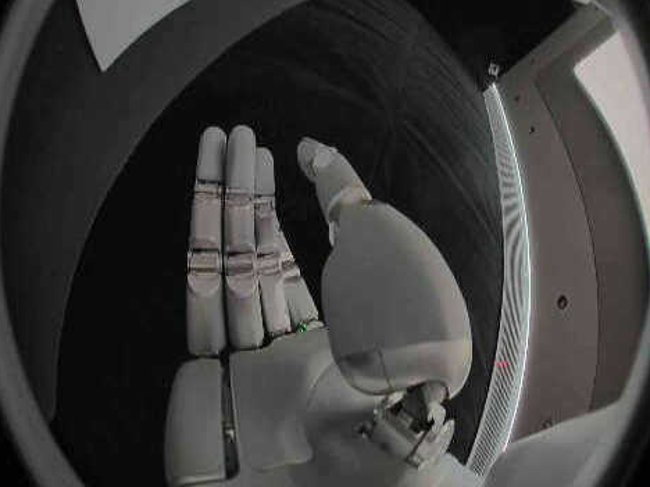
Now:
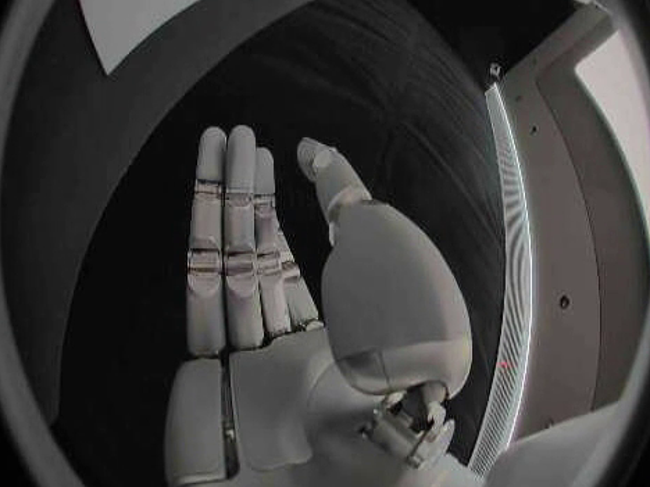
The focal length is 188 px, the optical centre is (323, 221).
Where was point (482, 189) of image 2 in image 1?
[481, 189]
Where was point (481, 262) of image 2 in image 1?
[480, 263]
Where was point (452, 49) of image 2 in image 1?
[451, 49]
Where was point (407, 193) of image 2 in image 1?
[406, 193]
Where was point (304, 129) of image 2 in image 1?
[304, 129]
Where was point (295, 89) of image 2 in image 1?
[293, 88]
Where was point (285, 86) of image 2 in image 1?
[284, 86]
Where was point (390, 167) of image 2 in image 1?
[390, 167]
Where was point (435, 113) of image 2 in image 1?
[434, 113]
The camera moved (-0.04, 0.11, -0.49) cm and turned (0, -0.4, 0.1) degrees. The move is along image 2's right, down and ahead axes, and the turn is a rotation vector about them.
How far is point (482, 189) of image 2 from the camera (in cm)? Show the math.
In image 1: (481, 189)
Lens distortion: too large to triangulate
Depth ≈ 116.0 cm
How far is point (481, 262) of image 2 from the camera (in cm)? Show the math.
In image 1: (480, 263)
Lens distortion: too large to triangulate
Depth ≈ 95.0 cm
